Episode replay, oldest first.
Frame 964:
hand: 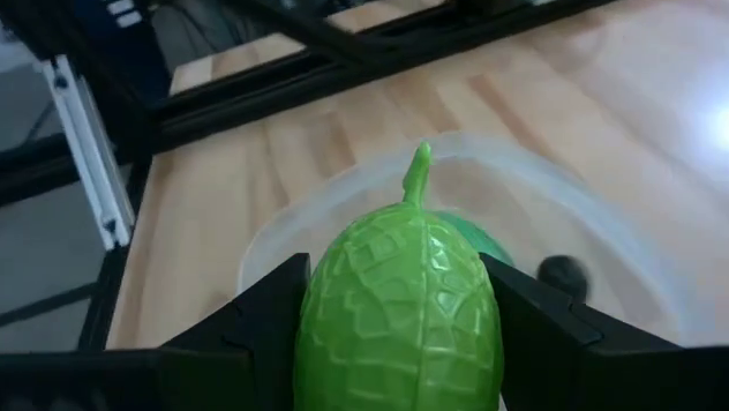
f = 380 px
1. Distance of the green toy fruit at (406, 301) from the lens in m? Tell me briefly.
It's about 0.068 m away.
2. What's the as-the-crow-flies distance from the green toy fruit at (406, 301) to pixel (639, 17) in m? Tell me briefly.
They're about 0.401 m apart.
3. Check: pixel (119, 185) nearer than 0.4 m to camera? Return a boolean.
true
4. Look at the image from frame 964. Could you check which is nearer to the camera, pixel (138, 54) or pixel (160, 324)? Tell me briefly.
The nearer one is pixel (160, 324).
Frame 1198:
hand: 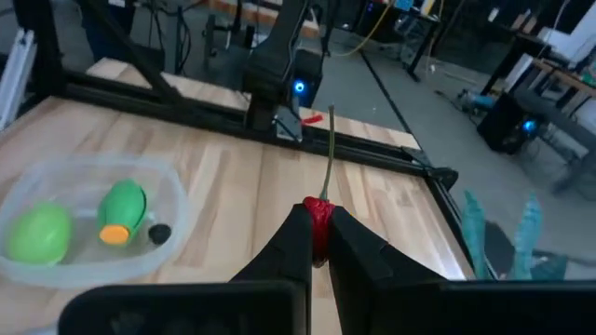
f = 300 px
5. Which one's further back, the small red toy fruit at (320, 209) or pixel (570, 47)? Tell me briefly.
Pixel (570, 47).
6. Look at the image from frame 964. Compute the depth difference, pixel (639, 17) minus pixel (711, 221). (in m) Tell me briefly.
0.134 m farther.
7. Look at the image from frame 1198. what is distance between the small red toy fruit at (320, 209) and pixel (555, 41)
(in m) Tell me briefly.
About 4.547 m, straight-line.
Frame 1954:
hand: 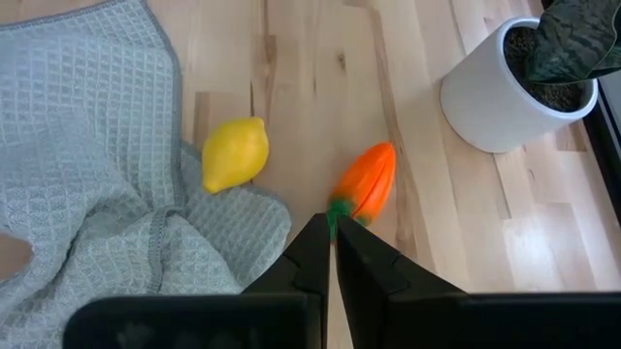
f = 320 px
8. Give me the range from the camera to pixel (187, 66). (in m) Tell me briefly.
Estimated at 0.257 m.
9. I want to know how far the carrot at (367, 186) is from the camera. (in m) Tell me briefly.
0.221 m, roughly.
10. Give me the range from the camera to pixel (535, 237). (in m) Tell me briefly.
0.283 m.
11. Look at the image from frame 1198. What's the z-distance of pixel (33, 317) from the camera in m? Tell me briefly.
It's roughly 0.271 m from the lens.
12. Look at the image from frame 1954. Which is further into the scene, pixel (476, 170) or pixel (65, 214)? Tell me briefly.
Probably pixel (476, 170).
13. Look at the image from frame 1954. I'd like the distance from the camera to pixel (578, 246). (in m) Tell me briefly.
It's 0.290 m away.
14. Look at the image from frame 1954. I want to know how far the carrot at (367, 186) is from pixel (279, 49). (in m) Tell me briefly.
Estimated: 0.150 m.
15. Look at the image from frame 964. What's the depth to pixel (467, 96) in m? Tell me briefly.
Its depth is about 0.314 m.
